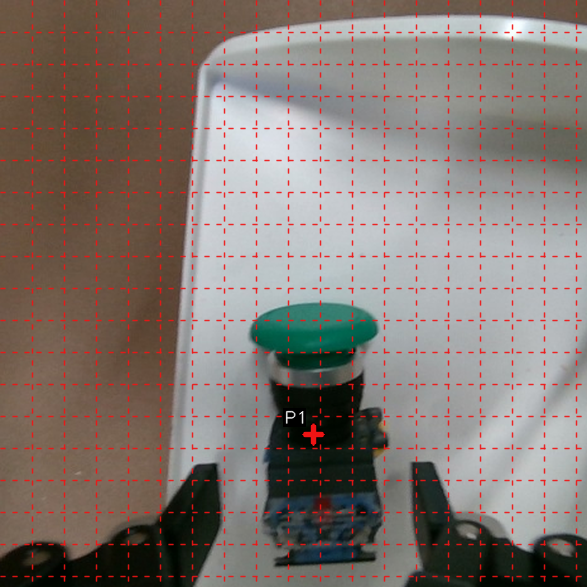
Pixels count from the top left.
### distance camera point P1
It's roughly 6.0 inches from the lens.

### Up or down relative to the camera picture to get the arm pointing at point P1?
The gripper should go up.

